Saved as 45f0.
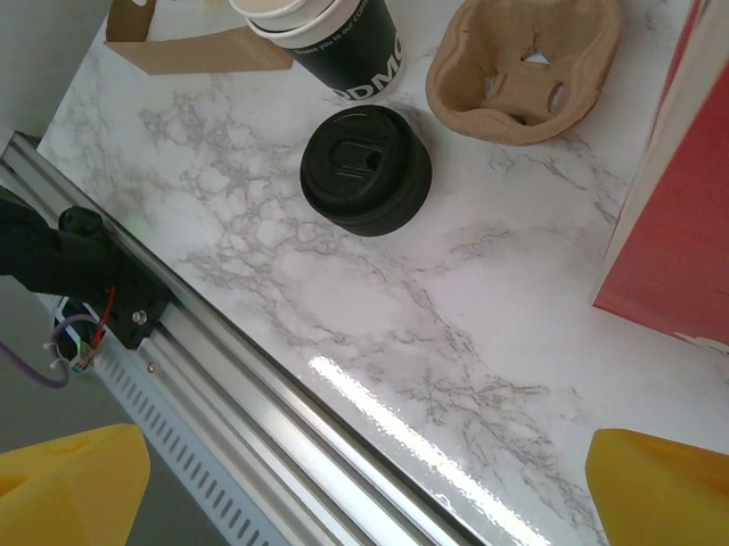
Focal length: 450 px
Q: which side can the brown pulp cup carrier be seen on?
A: right
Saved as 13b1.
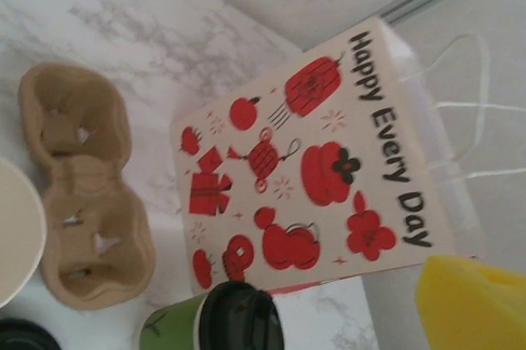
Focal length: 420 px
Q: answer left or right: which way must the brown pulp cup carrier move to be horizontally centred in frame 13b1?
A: right
